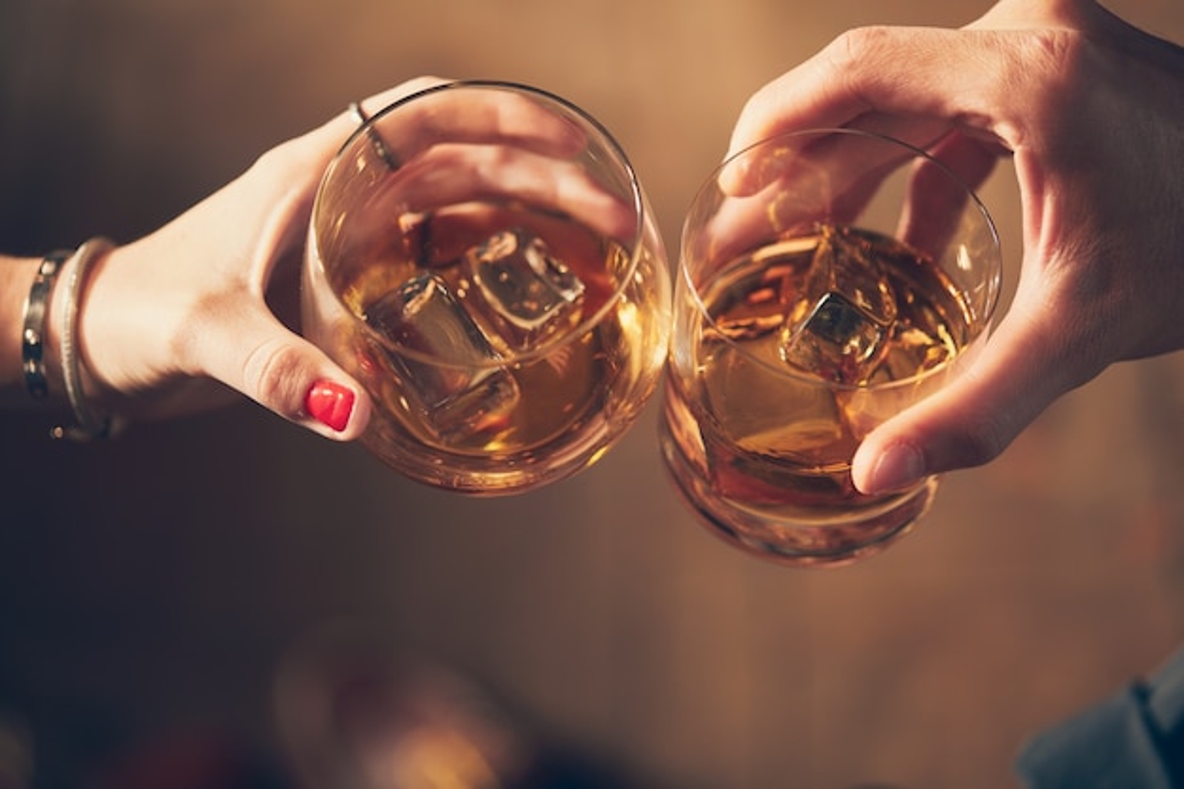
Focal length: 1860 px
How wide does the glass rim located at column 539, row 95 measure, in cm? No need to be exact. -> 7cm
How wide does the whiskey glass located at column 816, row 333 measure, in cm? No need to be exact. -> 7cm
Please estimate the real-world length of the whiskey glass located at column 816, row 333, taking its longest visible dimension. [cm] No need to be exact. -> 11cm
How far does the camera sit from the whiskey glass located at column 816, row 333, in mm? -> 450mm
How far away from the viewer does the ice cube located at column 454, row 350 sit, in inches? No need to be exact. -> 17in
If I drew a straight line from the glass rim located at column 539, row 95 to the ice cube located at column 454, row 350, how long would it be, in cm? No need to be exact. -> 6cm
